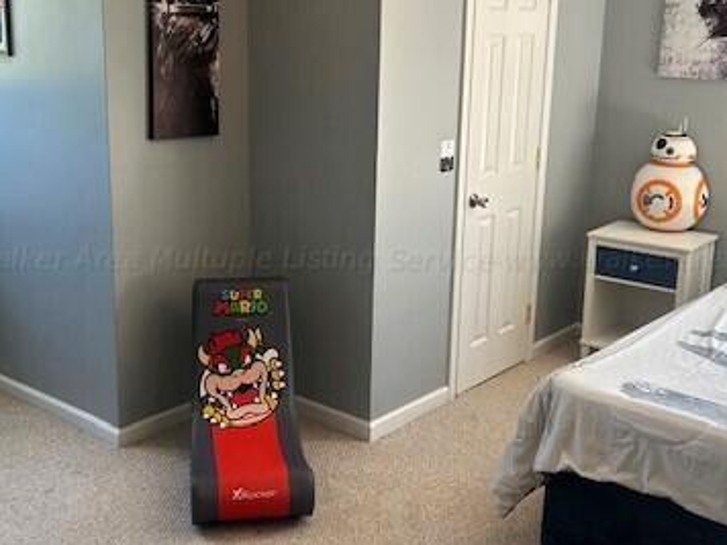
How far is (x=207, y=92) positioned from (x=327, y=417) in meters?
1.46

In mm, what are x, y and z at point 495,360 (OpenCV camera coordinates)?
(647, 430, 4647)

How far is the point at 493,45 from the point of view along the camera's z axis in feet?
13.5

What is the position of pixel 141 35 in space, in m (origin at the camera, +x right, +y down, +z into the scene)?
(-0.83, -0.89, 3.59)

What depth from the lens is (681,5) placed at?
4587mm

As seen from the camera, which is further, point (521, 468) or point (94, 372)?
point (94, 372)

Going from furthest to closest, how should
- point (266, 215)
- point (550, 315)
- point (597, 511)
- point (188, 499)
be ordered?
point (550, 315), point (266, 215), point (188, 499), point (597, 511)

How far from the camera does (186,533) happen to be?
327 centimetres

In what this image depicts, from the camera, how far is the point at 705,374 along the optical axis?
314 centimetres

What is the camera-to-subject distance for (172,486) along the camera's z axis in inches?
141

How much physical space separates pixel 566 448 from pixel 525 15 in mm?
2154

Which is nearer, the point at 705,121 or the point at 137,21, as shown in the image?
the point at 137,21

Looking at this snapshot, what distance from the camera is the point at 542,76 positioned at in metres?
4.49

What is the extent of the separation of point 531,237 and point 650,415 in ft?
6.52

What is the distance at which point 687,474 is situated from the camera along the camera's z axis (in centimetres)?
272

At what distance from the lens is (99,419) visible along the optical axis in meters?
3.95

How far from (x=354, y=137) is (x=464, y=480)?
140cm

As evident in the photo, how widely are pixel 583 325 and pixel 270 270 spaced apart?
1.66m

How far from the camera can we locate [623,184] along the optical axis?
16.3 feet

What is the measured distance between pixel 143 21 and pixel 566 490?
2.28 metres

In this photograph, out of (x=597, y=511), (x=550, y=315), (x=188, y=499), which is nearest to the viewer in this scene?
(x=597, y=511)

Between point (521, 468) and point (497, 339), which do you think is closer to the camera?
point (521, 468)

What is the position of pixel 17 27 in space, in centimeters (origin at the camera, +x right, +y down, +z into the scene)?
(-138, -98, 381)
